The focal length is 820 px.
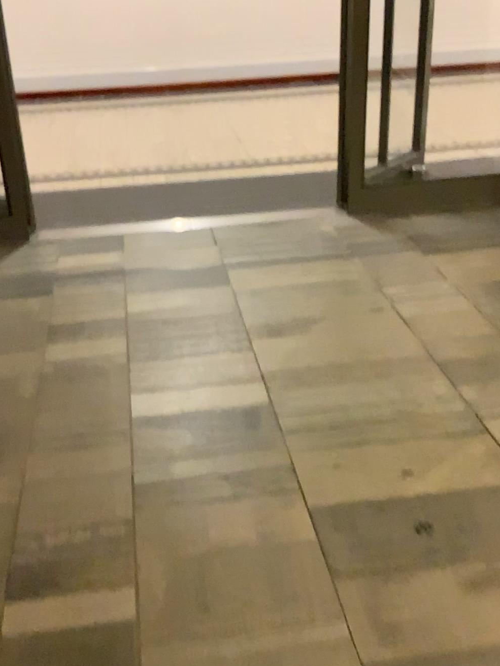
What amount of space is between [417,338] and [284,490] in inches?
40.7

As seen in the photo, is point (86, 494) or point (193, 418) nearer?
point (86, 494)

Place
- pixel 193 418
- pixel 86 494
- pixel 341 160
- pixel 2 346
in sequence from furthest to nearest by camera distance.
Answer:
pixel 341 160 > pixel 2 346 > pixel 193 418 > pixel 86 494

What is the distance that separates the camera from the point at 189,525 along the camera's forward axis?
83.7 inches

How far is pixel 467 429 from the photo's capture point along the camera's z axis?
249 centimetres

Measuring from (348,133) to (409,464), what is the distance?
2.49m

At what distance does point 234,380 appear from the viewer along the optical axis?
9.21ft

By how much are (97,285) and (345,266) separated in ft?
3.65

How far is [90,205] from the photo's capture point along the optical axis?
451 cm

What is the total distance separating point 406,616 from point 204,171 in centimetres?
356

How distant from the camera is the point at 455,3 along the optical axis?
4679 mm

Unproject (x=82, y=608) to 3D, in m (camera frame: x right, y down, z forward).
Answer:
(-0.38, 0.63, 1.87)

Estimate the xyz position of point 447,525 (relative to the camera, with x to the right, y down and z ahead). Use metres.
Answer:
(0.51, 0.49, 2.11)

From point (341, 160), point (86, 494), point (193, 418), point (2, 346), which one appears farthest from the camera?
point (341, 160)

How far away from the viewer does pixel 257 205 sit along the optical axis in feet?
14.7

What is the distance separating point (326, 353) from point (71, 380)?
910 mm

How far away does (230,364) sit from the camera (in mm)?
2905

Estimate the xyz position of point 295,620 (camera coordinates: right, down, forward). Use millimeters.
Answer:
(101, 636, 1824)

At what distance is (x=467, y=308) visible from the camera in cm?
326

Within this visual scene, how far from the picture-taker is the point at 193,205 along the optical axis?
4498mm

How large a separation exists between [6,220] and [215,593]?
2743 millimetres
